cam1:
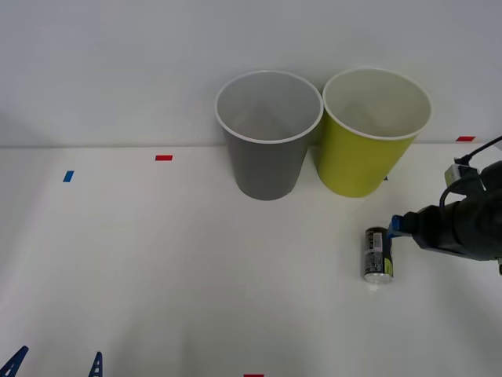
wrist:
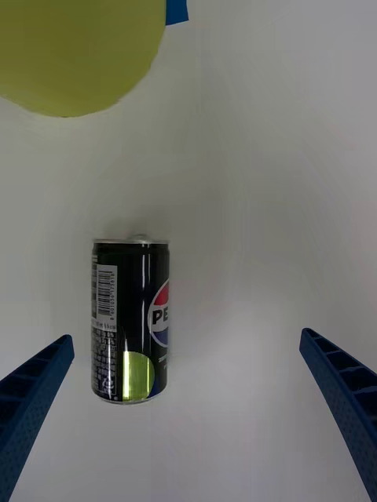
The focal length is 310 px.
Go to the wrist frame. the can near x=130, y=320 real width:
5.0 centimetres
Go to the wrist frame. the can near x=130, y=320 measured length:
10.2 centimetres
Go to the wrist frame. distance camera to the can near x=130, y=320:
18.9 centimetres
